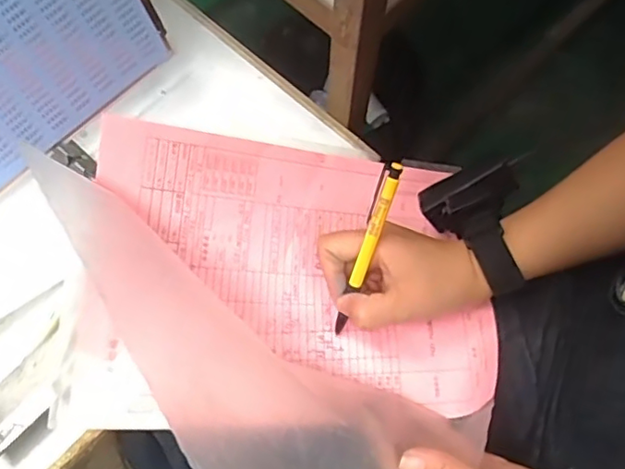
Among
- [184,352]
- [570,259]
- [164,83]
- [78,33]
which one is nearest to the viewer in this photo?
[184,352]

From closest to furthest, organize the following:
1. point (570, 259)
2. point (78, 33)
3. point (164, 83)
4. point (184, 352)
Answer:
point (184, 352) < point (570, 259) < point (78, 33) < point (164, 83)

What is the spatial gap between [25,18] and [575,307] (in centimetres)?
43.7

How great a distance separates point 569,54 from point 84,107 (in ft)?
3.090

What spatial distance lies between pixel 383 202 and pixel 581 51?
94.6 centimetres

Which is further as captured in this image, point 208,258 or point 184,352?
point 208,258

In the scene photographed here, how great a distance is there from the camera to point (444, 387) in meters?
0.426

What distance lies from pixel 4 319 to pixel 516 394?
381 millimetres

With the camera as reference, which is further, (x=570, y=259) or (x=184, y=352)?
(x=570, y=259)

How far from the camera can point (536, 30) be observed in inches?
48.10

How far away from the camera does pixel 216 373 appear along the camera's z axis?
312mm

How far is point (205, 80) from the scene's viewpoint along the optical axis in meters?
0.529

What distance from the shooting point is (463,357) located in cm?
43.3

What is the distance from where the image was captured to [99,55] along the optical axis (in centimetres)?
46.9

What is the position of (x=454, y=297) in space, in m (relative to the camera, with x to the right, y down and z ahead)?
(0.097, 0.043, 0.409)

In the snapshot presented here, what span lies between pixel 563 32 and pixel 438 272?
880 mm

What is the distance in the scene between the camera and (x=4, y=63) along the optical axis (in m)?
0.421

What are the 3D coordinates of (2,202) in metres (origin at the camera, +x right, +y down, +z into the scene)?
(-0.241, -0.025, 0.466)

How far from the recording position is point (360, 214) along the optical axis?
488 mm

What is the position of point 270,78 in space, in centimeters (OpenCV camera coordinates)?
(-3.7, -13.8, 52.9)

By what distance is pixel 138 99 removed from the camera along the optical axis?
1.702 feet

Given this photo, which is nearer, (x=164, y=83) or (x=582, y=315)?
(x=582, y=315)

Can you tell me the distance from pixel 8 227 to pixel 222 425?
0.910 ft
